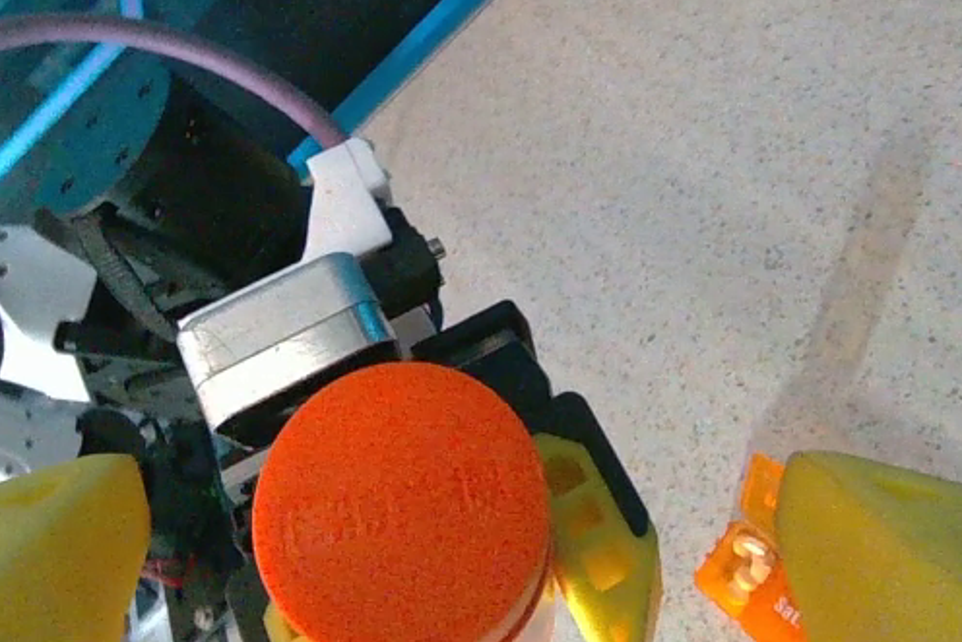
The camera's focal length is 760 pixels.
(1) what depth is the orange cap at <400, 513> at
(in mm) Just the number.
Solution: 124
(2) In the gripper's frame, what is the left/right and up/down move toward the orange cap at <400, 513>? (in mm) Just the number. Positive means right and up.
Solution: [-9, -27]
